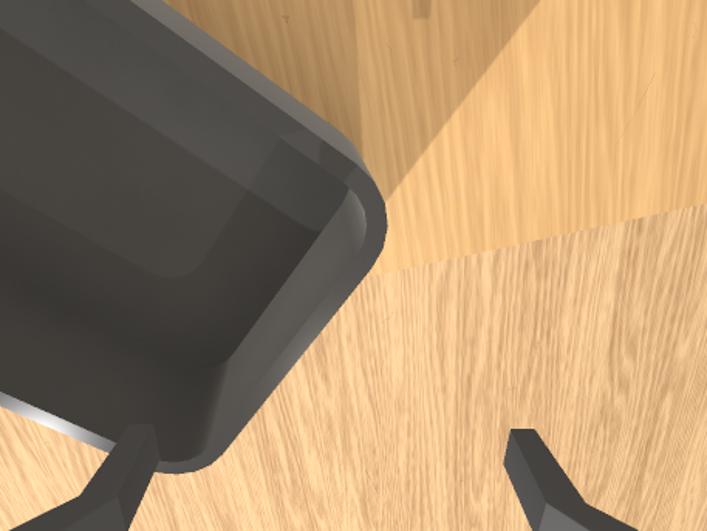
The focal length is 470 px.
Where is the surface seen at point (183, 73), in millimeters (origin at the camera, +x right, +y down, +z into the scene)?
(-67, -74, 182)

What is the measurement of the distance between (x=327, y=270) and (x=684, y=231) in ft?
0.581

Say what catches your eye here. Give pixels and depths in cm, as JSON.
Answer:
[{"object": "bin", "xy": [37, 167], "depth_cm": 18.9}]

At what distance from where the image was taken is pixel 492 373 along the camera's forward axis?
25.6cm

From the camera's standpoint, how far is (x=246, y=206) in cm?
20.4

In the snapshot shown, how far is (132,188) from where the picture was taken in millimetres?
196

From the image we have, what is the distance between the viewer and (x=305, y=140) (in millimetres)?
134

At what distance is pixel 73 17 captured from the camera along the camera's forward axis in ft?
0.560

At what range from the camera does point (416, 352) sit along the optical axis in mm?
247

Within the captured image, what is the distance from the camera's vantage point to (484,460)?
0.923 ft

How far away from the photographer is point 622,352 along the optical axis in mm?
258

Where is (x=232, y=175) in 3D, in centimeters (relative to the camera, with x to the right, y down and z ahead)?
(-5.2, -3.8, 19.8)
